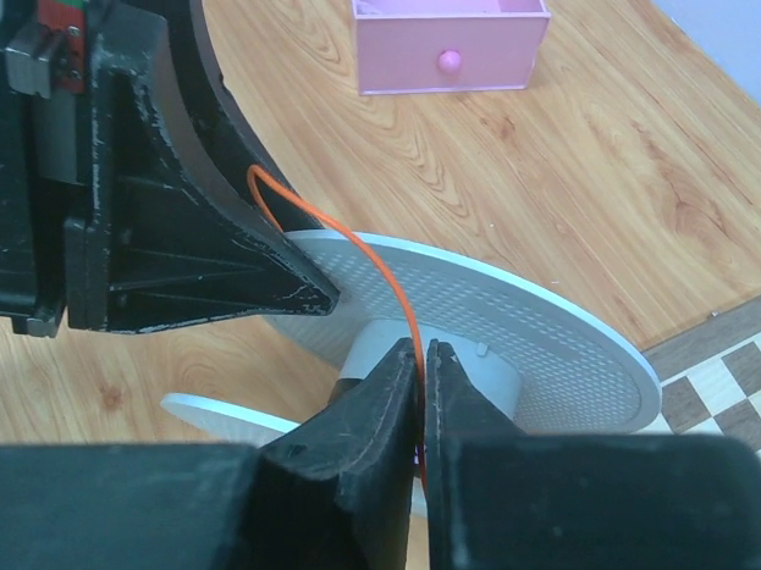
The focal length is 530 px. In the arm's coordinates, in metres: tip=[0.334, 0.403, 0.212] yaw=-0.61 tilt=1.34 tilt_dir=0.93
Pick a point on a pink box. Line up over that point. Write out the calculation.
Pink box: at (436, 45)
Spot straight below the gripper: (392, 459)
Offset right in the image ≈ 0.018 m
Offset up in the image ≈ 0.303 m
Image right, in the arm's axes = (cos(yaw), sin(yaw)) = (cos(-0.61), sin(-0.61)) = (0.820, -0.573)
Image up, in the arm's axes = (-sin(yaw), cos(yaw)) = (0.573, 0.820)
Move = offset right × image right + offset up × image up = 0.018 × (0.820, -0.573) + 0.303 × (0.573, 0.820) = (0.188, 0.238) m
Goal = tip + move = (0.334, 0.403) + (0.188, 0.238) = (0.522, 0.641) m
Distance to move = √(0.188² + 0.238²) = 0.303 m
Lined up before moving (within 0.02 m)? 0.303 ≥ 0.02, so no
